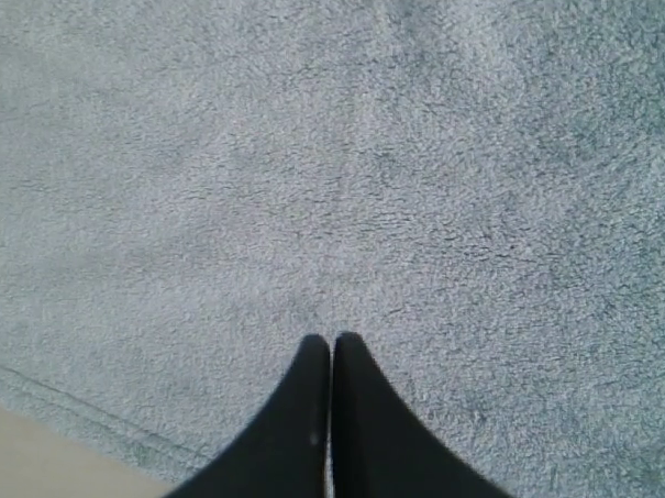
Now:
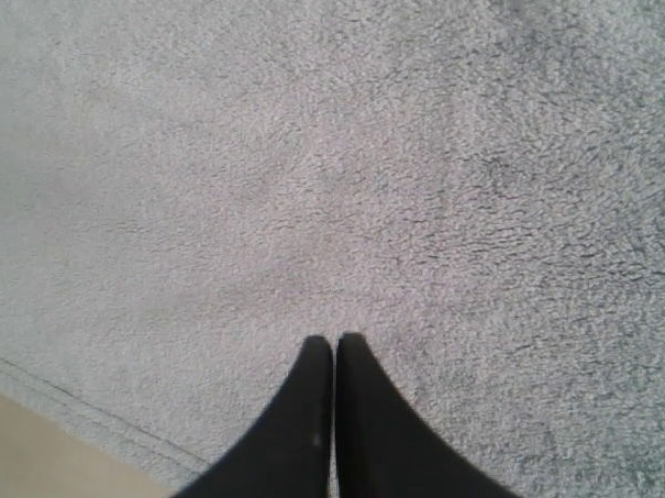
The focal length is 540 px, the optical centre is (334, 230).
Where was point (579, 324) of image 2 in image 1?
[439, 294]
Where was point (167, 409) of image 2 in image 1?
[68, 363]
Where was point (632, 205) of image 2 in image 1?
[485, 201]
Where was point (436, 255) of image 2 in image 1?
[331, 232]
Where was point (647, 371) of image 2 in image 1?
[487, 332]
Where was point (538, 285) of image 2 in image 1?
[410, 261]
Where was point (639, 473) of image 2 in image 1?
[475, 412]
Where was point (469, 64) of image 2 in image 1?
[370, 71]
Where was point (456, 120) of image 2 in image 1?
[356, 117]
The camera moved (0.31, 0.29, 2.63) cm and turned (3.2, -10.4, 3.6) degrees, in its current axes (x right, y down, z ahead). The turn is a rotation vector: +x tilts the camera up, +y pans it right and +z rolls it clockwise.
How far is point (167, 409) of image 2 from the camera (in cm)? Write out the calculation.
Match in image 1: (68, 363)
Lens distortion: small
Without the rotation = (68, 363) rotated by (-3.2, 10.4, -3.6) degrees = (187, 398)
Disparity in x = 187 − 167 = 20 px
Pixels from centre = 187 − 334 = -147 px
Depth = (focal length × move right − pixels from centre × move ahead) / disparity = (540 × 0.31 − (-147) × 2.63) / 20 = (167.4 − (-386.61)) / 20 = 554.01 / 20 = 27.7 cm
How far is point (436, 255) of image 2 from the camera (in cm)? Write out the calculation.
Match in image 1: (331, 232)
Lens distortion: small
Without the rotation = (331, 232) rotated by (-3.2, 10.4, -3.6) degrees = (431, 260)
Disparity in x = 431 − 436 = -5 px, too small to triangulate
Depth by eye ≈ 18.8 cm
